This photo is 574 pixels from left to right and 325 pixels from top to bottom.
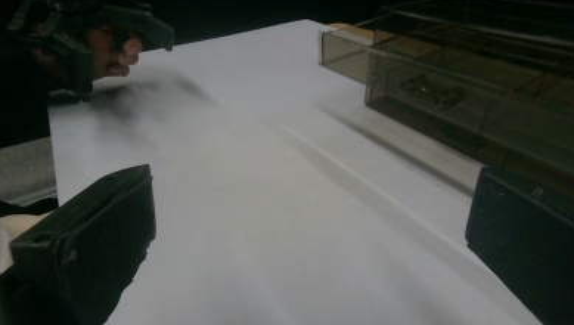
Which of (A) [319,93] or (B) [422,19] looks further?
(A) [319,93]

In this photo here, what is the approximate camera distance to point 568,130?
158 millimetres

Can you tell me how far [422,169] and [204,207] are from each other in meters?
0.183

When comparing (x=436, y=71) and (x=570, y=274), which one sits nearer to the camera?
(x=570, y=274)

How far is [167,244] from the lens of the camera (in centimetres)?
21.4

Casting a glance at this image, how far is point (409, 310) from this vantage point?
0.578ft

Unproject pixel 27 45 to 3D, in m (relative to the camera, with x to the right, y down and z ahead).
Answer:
(-0.226, -0.102, 0.269)

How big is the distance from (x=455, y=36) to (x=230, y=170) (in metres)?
0.215

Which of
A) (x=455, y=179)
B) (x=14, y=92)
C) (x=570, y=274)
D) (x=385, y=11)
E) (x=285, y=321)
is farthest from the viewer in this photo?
(x=14, y=92)

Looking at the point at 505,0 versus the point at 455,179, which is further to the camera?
the point at 505,0

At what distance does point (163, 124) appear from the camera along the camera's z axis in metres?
0.343

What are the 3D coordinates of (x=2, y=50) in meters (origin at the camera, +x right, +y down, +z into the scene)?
(-0.319, -0.125, 0.345)

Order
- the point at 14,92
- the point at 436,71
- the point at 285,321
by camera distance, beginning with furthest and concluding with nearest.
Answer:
the point at 14,92, the point at 436,71, the point at 285,321

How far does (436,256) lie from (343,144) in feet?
0.442

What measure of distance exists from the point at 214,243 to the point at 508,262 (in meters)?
0.173

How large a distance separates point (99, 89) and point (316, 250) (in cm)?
38.2

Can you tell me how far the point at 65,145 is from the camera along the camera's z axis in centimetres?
31.5

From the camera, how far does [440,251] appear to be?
0.207 meters

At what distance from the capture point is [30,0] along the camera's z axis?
294 millimetres

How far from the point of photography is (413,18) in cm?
28.5

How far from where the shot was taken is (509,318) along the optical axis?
17.2 centimetres

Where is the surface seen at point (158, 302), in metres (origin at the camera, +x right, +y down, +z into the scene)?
(-0.074, 0.080, 0.181)

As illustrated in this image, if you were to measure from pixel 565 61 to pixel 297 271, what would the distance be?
0.219 meters
